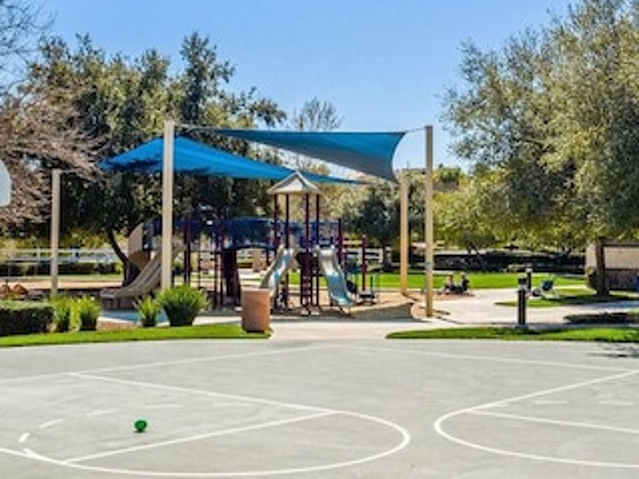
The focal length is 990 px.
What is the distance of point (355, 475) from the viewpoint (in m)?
8.45

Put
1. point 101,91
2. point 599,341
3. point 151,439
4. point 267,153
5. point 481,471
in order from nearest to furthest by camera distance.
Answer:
1. point 481,471
2. point 151,439
3. point 599,341
4. point 101,91
5. point 267,153

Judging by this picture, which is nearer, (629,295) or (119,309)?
(119,309)

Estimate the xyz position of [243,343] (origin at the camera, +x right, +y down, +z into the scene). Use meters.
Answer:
(-1.56, 2.15, 20.56)

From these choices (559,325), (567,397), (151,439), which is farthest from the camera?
(559,325)

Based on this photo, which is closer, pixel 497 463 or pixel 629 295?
pixel 497 463

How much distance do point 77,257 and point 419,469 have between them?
49.4m

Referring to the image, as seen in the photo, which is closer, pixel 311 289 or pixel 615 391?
pixel 615 391

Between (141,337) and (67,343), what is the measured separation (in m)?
1.63

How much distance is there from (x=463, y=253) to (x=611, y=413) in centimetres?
5871

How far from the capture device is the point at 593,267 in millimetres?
42951

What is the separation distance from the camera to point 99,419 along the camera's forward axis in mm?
11364

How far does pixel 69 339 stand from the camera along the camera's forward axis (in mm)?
20833

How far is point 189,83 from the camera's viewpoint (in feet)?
136

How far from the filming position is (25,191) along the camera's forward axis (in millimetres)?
29112

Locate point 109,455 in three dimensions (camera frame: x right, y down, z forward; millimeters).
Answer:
(-1957, 2017, 9351)

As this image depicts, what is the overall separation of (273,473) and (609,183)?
15372 mm

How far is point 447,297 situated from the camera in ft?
126

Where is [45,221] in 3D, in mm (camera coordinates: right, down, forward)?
(-10459, -689, 38331)

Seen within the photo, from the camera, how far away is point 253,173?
31.0 metres

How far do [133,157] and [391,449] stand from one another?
2243 centimetres

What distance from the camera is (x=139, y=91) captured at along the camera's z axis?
127 ft

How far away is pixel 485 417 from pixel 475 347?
27.5 feet
